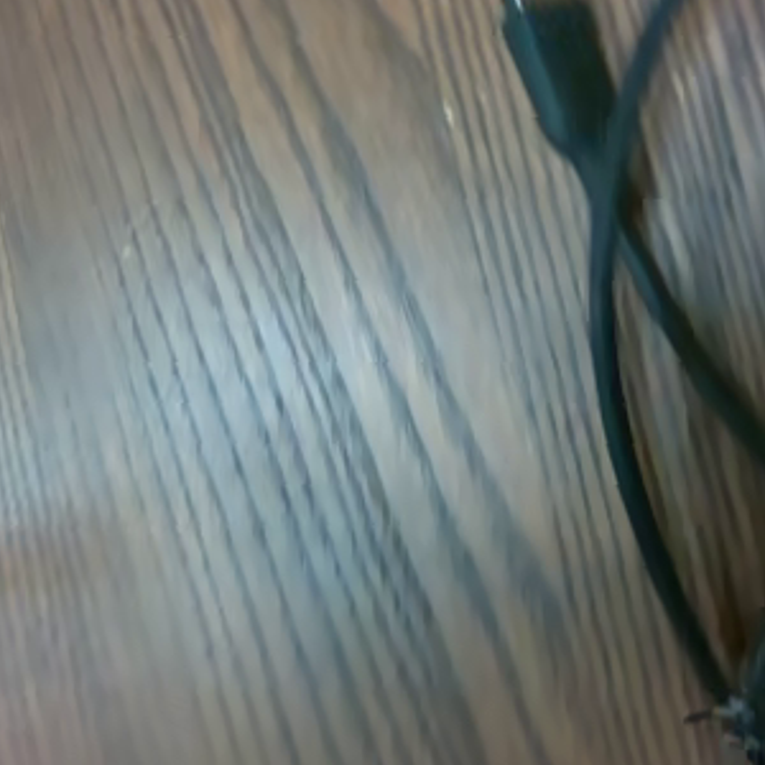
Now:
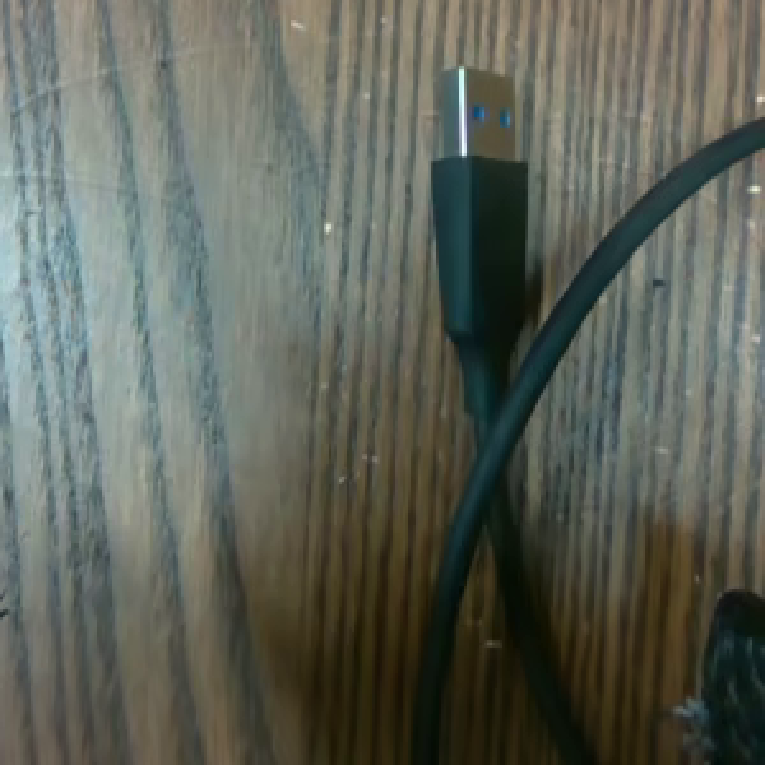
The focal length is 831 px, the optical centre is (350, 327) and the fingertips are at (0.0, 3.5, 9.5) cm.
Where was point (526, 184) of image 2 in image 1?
[592, 10]
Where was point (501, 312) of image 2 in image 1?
[587, 106]
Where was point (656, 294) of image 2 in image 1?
[741, 58]
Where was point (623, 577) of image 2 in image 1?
out of view
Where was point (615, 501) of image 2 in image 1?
[761, 247]
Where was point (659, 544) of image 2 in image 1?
out of view
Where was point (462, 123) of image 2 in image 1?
out of view
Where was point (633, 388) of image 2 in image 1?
[745, 145]
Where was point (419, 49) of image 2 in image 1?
out of view
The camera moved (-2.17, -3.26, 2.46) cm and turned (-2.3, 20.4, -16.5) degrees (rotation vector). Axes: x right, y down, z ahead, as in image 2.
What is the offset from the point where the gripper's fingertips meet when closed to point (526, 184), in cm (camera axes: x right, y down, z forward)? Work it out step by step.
Match in image 1: (592, 10)
Lens distortion: small
Corrected for the turn = (592, 10) rotated by (2.3, -20.4, 16.5) degrees = (375, 28)
Disparity in y = 28 - 184 = -156 px
Pixels from centre = 28 - 327 = -299 px
Depth = (focal length * move down - pixels from centre * move ahead) / disparity = (831 * (-3.26) - (-299) * 2.46) / (-156) = (-2709.06 - (-735.54)) / (-156) = -1973.52 / (-156) = 12.7 cm
Right of the camera = (x - centre x) * depth / focal length = (526 - 350) * 12.7 / 831 = 2.7 cm
Down from the camera = (y - centre y) * depth / focal length = (184 - 327) * 12.7 / 831 = -2.2 cm
Offset = (right, down, depth) - fingertips = (2.7, -2.2, 12.7) - (0.0, 3.5, 9.5) = (2.7, -5.7, 3.2) cm
Between the fingers? no
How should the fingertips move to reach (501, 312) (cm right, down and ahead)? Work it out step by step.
Match in image 1: (587, 106)
Lens distortion: small
Corrected for the turn = (587, 106) rotated by (2.3, -20.4, 16.5) degrees = (345, 114)
Disparity in y = 114 - 312 = -198 px
Pixels from centre = 114 - 327 = -213 px
Depth = (focal length * move down - pixels from centre * move ahead) / disparity = (831 * (-3.26) - (-213) * 2.46) / (-198) = (-2709.06 - (-523.98)) / (-198) = -2185.08 / (-198) = 11.0 cm
Right of the camera = (x - centre x) * depth / focal length = (501 - 350) * 11.0 / 831 = 2.0 cm
Down from the camera = (y - centre y) * depth / focal length = (312 - 327) * 11.0 / 831 = -0.2 cm
Offset = (right, down, depth) - fingertips = (2.0, -0.2, 11.0) - (0.0, 3.5, 9.5) = (2.0, -3.7, 1.5) cm
Between the fingers? no
